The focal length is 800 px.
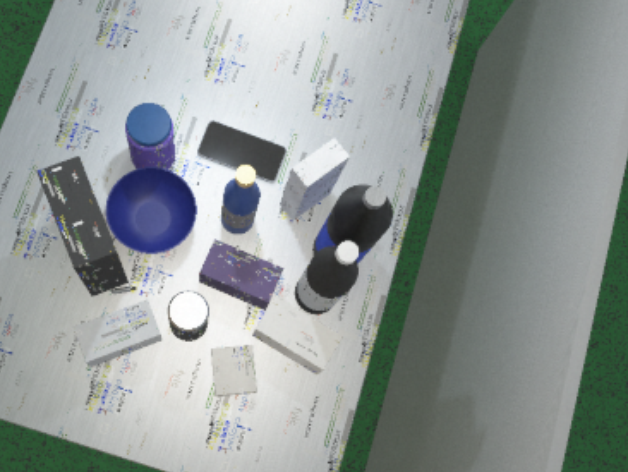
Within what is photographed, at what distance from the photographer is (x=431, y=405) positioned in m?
1.742

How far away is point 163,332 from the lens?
135.4 cm

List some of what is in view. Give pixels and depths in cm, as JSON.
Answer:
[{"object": "jar", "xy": [150, 136], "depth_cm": 128.8}, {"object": "can", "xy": [187, 314], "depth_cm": 124.6}, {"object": "box", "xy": [117, 333], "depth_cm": 127.1}]

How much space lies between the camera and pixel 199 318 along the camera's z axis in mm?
1247

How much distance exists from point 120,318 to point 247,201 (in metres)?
0.280

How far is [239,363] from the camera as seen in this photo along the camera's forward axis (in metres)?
1.334

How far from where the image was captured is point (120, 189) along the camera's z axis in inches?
53.97

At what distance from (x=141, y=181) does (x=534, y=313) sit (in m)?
0.698

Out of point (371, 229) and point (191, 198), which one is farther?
point (191, 198)

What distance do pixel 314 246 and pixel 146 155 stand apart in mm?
328

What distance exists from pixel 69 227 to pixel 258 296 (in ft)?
1.082

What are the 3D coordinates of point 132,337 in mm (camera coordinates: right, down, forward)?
(-292, 163, 1273)

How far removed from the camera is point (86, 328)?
1.266 metres

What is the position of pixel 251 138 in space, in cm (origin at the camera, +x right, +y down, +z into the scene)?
(-11.4, -17.7, 146.1)

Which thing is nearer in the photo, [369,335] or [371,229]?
[371,229]

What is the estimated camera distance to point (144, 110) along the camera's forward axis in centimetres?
129.8

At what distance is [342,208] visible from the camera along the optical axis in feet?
3.924
